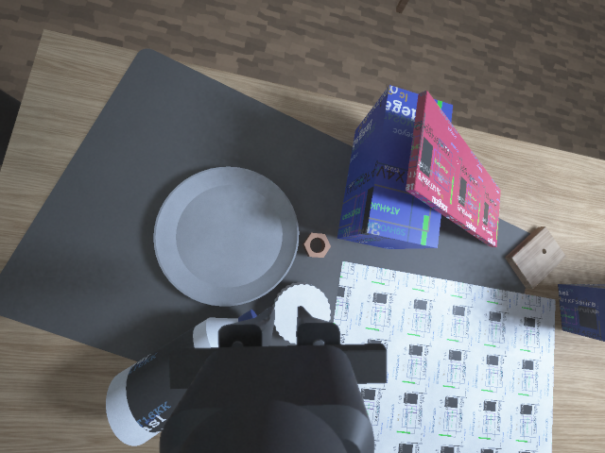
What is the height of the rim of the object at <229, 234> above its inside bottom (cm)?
1
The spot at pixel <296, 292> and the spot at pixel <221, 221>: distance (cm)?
11
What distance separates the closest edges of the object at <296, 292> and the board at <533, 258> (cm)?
24
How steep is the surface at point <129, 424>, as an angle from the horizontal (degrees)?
7
